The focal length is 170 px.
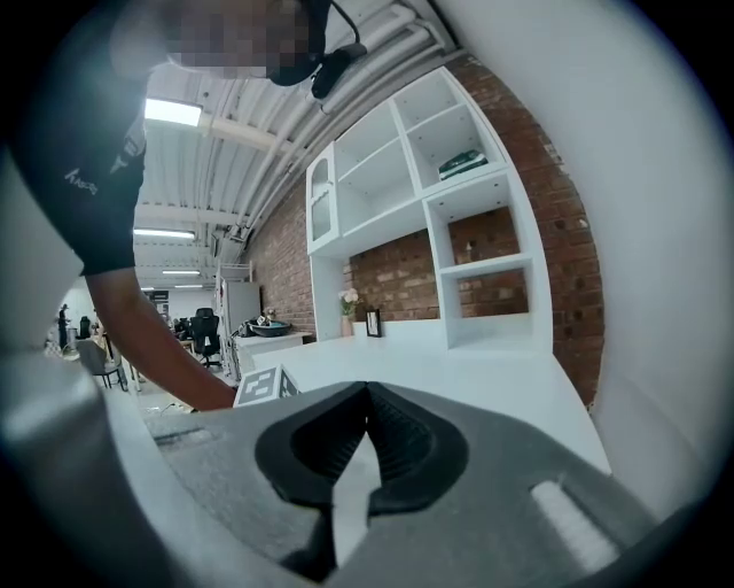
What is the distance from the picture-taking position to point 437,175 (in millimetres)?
709

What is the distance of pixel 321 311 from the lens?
1.016m

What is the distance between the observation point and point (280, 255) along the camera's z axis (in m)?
2.160

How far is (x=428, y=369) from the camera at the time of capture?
438mm

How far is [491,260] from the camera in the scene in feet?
1.334

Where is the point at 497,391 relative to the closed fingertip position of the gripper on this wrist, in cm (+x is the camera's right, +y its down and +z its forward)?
(25.4, 13.2, 15.5)

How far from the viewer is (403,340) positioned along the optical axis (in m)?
0.799

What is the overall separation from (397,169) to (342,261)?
680mm

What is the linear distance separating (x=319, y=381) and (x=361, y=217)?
2.762 ft

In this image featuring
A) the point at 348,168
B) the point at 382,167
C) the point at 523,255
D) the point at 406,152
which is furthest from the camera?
the point at 348,168

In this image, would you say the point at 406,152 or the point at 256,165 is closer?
the point at 406,152

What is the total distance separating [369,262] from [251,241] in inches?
137.73

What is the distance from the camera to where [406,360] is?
0.540 meters

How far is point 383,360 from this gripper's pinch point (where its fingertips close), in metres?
0.496

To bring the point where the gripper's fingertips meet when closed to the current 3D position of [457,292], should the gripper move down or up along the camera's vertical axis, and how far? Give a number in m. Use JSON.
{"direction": "up", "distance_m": 0.060}

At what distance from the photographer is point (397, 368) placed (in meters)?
0.482

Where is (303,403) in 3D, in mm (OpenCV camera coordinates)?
(-30, 51, 70)

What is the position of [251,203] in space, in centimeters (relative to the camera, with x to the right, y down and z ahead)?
(-182.1, -141.4, 223.9)

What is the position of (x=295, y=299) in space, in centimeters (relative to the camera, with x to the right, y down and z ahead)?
(-82.4, 5.7, 187.7)

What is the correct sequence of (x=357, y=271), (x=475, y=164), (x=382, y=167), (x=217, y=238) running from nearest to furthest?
(x=475, y=164)
(x=382, y=167)
(x=357, y=271)
(x=217, y=238)

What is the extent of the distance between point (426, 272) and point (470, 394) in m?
0.673

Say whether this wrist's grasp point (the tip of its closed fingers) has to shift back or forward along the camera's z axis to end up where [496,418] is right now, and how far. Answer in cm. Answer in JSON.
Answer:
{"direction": "back", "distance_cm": 5.5}

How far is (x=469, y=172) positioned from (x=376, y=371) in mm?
656

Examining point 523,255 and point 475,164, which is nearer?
point 523,255

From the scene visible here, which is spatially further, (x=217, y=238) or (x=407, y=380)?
(x=217, y=238)

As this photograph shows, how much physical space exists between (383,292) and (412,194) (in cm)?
57.5

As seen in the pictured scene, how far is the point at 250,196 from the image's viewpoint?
6.281ft
